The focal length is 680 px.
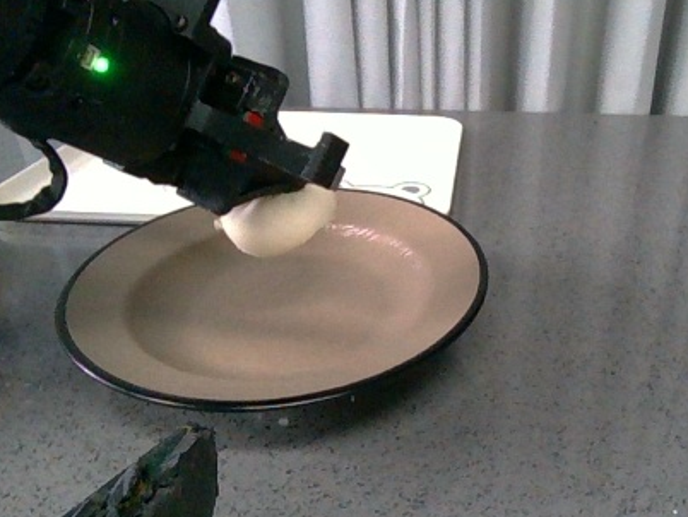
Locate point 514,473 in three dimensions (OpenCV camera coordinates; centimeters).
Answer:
(7.7, 9.7, 29.6)

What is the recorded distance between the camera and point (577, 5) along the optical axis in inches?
29.35

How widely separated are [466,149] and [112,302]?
1.372 ft

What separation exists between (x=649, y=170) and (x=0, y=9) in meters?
0.559

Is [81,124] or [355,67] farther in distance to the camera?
[355,67]

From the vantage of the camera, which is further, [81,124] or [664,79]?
[664,79]

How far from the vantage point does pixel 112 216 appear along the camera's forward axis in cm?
55.6

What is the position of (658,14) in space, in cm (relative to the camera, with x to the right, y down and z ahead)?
(34.0, -26.5, 71.3)

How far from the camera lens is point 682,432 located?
0.310 metres

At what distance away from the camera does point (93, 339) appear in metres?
0.335

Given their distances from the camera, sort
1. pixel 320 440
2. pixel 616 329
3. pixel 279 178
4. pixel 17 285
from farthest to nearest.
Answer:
pixel 17 285 → pixel 616 329 → pixel 320 440 → pixel 279 178

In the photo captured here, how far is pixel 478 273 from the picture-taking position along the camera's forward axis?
35.9cm

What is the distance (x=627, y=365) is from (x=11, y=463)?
31.4 cm

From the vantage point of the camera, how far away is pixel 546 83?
0.771m

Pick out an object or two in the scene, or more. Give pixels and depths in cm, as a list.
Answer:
- plate (391,317): 37.8 cm
- bun (276,221): 31.3 cm

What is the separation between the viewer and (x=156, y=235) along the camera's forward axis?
432mm

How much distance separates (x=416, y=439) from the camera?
12.62 inches

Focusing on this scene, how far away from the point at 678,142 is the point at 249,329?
0.520 meters
